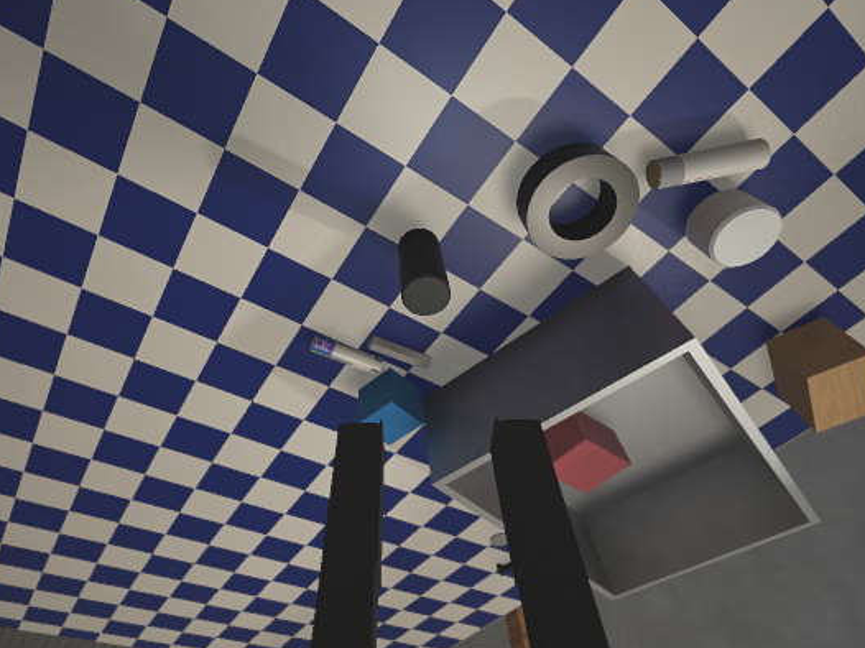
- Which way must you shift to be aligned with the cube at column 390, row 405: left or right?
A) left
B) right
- A
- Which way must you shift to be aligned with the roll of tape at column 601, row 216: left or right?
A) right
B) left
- A
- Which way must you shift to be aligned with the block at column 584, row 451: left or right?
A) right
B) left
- A
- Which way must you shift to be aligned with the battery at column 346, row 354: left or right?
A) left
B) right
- A
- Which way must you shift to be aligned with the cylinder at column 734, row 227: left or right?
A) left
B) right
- B
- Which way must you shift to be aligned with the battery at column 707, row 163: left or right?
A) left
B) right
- B
